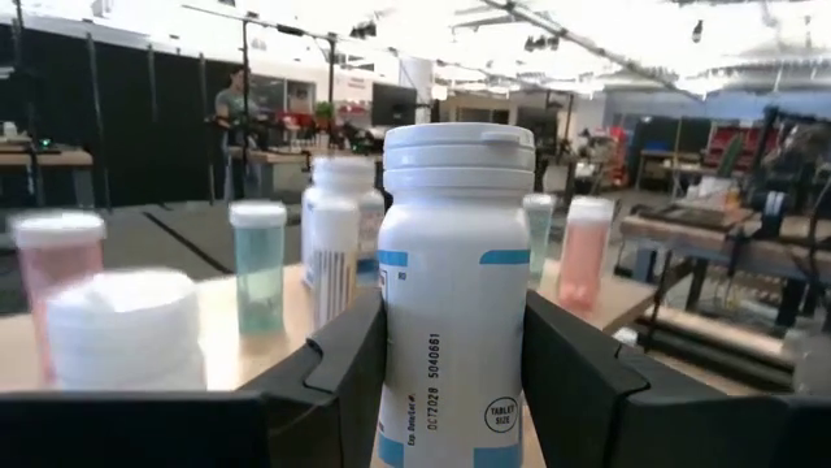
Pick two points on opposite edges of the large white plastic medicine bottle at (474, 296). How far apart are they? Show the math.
Real size ~ 3.1 cm
Edges: (382, 293), (525, 298)
Apparent size = sqrt((525 - 382)**2 + (298 - 293)**2) = 143 px
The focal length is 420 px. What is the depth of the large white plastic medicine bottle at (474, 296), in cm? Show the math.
Distance from the camera = focal length * real size / apparent size = 420 * 3.1 / 143 = 9.1 cm
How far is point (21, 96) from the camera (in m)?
2.343
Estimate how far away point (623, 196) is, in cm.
524.1
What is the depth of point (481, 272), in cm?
8.7
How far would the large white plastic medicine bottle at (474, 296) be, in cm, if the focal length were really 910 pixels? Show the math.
Distance from the camera = focal length * real size / apparent size = 910 * 3.1 / 143 = 19.7 cm
